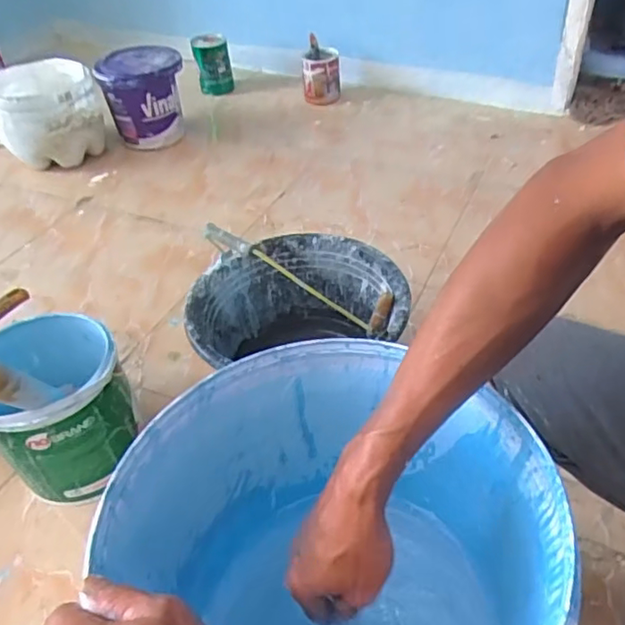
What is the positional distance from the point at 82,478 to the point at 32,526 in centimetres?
10.0

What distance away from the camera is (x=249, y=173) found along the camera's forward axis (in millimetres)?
1366

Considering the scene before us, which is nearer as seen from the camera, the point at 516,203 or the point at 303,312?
the point at 516,203

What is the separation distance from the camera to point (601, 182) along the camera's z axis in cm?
32.9

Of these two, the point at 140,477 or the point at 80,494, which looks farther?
the point at 80,494

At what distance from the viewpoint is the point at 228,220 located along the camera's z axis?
1262 mm

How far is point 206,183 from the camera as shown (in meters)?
1.364

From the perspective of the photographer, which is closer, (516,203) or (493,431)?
(516,203)

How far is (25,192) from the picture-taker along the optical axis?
1318 millimetres

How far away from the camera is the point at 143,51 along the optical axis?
1.478 m

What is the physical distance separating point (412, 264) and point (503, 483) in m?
0.689

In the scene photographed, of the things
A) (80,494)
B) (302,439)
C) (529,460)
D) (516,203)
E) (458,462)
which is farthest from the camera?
(80,494)

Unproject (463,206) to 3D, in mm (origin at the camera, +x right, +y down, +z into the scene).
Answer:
(327, -226, 1248)

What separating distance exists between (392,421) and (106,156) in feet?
4.050

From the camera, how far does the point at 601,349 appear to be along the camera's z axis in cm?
54.7

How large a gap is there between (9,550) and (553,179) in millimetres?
772

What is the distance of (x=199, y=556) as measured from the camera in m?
0.533

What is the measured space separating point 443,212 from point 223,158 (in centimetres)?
53.5

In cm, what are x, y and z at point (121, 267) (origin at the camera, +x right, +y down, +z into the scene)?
(-36.3, -8.4, 118.0)

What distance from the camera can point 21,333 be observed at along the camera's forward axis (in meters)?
0.813

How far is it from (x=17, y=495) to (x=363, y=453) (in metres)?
0.634

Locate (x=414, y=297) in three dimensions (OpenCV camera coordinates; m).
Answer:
(0.188, -0.027, 1.062)

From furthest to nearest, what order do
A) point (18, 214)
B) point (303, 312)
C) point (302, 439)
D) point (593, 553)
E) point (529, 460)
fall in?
point (18, 214) → point (303, 312) → point (593, 553) → point (302, 439) → point (529, 460)
